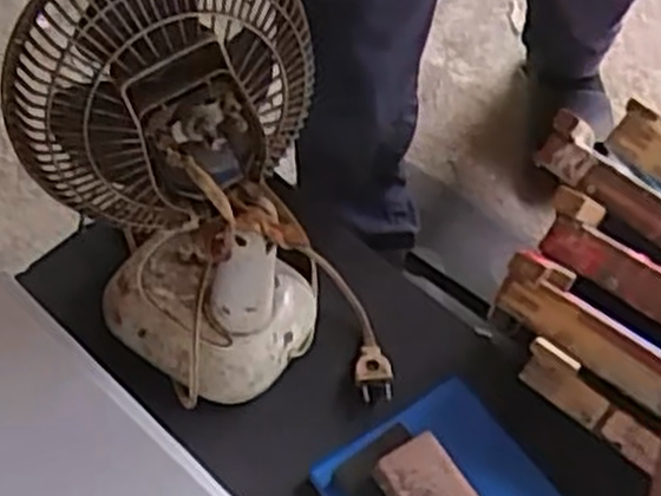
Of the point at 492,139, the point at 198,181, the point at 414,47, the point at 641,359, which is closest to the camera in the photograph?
the point at 198,181

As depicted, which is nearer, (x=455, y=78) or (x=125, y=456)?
(x=125, y=456)

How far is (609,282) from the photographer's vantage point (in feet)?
2.552

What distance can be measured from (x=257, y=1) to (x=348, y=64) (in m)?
0.171

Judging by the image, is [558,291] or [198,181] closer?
[198,181]

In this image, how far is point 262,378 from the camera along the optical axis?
0.748 meters

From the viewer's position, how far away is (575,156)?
842 mm

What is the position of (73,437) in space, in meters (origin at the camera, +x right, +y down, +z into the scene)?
(-0.176, 0.130, 0.623)

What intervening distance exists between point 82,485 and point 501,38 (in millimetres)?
995

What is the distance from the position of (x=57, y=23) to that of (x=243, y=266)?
0.223 m

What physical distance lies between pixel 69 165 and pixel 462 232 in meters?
0.697

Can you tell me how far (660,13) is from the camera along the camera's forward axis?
1418 millimetres

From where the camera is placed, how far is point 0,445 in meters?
0.614

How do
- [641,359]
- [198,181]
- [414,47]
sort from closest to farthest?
[198,181] → [641,359] → [414,47]

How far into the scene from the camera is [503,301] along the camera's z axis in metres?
0.748

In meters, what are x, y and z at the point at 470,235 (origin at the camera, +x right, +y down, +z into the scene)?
(0.175, -0.016, 1.194)

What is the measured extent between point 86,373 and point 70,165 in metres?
0.150

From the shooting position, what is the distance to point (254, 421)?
73.8 cm

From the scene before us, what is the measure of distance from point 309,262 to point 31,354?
26.3cm

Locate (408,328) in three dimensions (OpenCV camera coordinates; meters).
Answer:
(0.065, 0.068, 0.791)

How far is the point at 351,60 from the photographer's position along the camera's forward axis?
747mm

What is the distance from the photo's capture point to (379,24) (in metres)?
0.728

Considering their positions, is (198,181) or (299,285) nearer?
(198,181)
